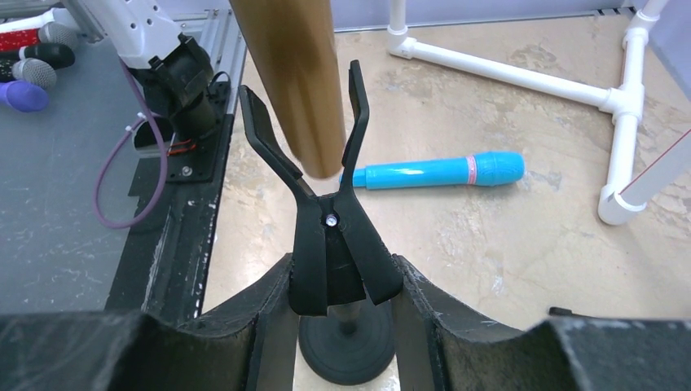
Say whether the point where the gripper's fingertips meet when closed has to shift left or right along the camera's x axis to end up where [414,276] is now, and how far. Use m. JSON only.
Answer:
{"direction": "right", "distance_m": 0.022}

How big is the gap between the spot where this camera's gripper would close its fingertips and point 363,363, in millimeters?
253

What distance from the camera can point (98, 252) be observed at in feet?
1.46

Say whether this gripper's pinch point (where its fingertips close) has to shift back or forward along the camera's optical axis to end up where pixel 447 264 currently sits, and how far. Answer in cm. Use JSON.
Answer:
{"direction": "forward", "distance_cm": 27.3}

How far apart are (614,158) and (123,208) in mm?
659

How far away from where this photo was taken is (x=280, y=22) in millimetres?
96

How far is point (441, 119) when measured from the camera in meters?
0.54

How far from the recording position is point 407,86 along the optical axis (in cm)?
57.7

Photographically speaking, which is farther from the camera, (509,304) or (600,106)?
(600,106)

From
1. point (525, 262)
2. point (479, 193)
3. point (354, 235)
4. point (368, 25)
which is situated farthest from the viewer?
point (368, 25)

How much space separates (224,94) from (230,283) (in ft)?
1.03

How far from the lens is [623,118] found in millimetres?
487

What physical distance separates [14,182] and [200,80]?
32.7 centimetres

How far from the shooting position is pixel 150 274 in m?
0.43

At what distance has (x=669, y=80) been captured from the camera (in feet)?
1.82

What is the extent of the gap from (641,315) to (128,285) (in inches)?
23.10

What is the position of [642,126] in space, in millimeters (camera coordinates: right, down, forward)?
(424, -108, 511)

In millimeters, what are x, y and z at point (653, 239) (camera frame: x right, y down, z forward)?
(365, 47, 424)

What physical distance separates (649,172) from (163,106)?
55.7 cm

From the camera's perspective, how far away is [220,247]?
0.45 metres

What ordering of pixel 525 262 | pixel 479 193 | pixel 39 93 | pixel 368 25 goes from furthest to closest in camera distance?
pixel 368 25, pixel 39 93, pixel 479 193, pixel 525 262

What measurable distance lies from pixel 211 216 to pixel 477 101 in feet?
1.41

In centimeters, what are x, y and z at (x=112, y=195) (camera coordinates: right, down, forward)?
(-33.4, -0.6, 48.9)

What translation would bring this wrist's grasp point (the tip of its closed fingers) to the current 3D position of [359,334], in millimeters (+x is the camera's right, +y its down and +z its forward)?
(10, 116, 225)

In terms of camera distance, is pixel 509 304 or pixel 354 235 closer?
pixel 354 235

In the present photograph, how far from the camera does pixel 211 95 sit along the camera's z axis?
22.25 inches

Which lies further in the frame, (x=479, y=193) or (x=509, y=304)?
(x=479, y=193)
